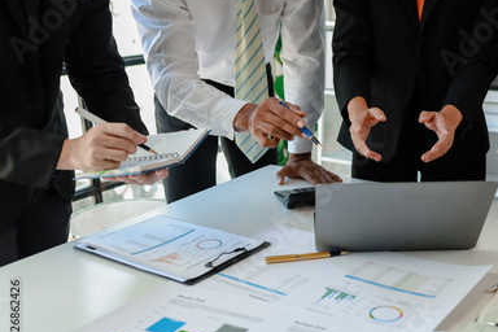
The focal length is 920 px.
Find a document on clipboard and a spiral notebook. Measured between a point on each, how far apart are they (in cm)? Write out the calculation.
Document on clipboard: at (173, 247), depth ~ 152.5 cm
Spiral notebook: at (158, 161), depth ~ 156.4 cm
Difference across the image ~ 14.7 cm
Depth difference = 156.4 - 152.5 = 3.9 cm
Straight-line distance = sqrt(difference across the image**2 + depth difference**2) = sqrt(14.7**2 + 3.9**2) = 15.2 cm
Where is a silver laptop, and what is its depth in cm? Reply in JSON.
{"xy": [401, 215], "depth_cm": 146.2}
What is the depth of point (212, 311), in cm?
131.2
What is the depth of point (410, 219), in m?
1.468
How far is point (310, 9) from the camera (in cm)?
207.3
